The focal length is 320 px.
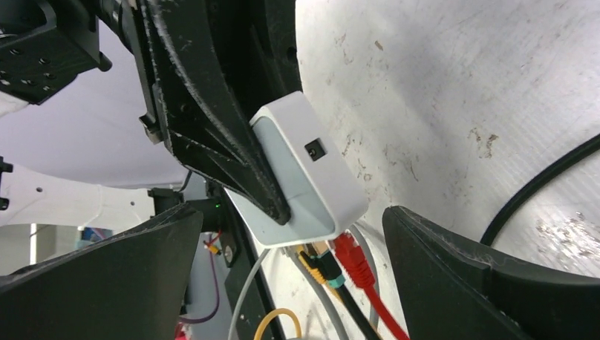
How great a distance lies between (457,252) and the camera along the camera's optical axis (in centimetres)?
8.8

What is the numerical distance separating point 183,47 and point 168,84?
0.095ft

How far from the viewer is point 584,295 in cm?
4.7

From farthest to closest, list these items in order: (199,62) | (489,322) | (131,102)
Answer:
(131,102) → (199,62) → (489,322)

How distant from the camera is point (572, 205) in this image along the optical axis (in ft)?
0.53

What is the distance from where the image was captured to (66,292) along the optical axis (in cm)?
6.1

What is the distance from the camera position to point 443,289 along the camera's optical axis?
0.292ft

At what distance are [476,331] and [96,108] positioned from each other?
78.1 centimetres

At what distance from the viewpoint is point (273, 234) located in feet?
0.65

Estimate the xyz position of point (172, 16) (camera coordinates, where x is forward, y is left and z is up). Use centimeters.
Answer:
(12.4, 4.9, 5.9)

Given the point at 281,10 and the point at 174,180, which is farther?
the point at 174,180

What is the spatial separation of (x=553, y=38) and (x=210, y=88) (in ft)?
0.58

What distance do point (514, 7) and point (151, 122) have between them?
0.22 meters

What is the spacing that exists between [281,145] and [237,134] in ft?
0.08

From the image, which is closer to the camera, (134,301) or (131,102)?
(134,301)

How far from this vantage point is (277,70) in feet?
0.55

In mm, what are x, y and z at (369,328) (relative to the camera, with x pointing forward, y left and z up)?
(195, -42, -97)

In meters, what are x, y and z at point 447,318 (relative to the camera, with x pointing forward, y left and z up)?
(0.087, -0.040, -0.041)

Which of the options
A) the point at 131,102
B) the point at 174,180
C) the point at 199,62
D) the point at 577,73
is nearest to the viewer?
the point at 199,62

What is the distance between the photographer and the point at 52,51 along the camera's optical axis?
0.20 m

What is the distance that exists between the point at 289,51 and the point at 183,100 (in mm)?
62

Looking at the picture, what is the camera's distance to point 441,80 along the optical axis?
223 millimetres

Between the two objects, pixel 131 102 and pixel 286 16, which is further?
pixel 131 102
